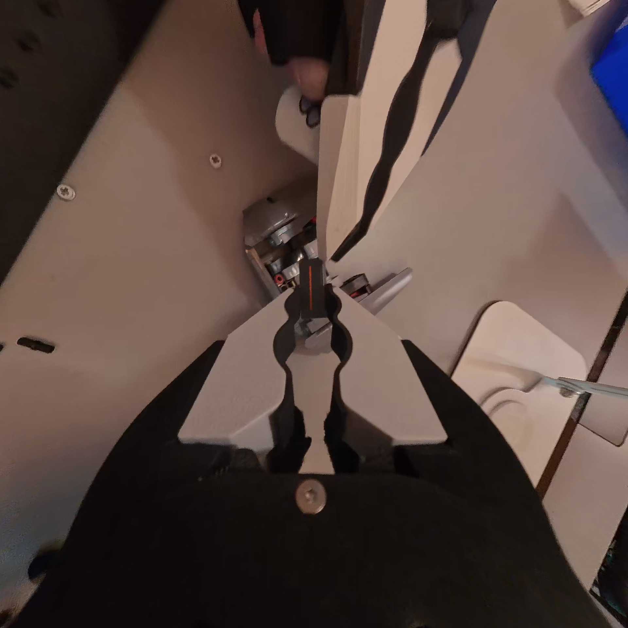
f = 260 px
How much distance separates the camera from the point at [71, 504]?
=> 17.4 centimeters
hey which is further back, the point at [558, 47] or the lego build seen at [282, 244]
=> the point at [558, 47]
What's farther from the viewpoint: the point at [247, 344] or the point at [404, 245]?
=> the point at [404, 245]
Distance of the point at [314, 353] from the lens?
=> 21.2 centimeters
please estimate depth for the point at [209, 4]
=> 17.0 centimeters
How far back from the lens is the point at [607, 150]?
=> 27.9 centimeters
